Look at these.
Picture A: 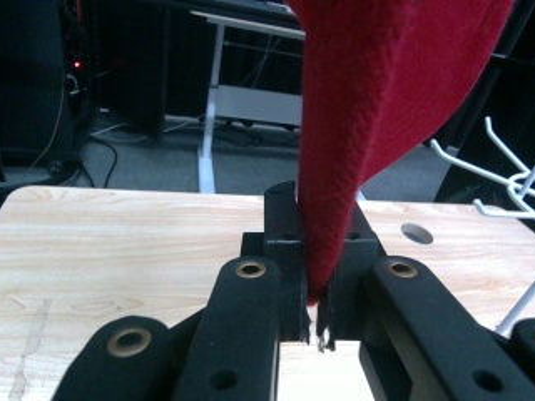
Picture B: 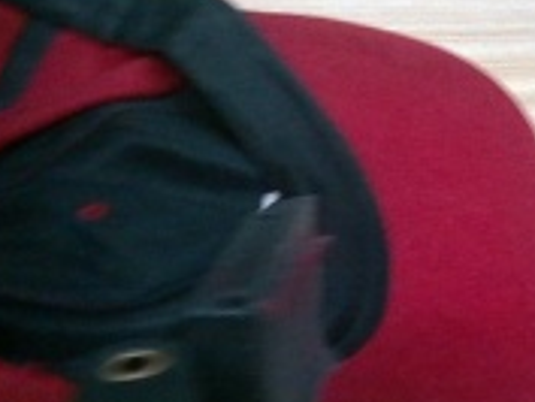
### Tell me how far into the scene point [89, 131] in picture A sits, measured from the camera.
174.9 cm

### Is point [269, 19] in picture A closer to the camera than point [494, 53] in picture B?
no

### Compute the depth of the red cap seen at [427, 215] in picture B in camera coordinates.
22.1 cm

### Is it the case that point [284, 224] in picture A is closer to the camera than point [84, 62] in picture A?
yes

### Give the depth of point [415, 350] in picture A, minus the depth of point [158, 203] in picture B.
-17.6 cm

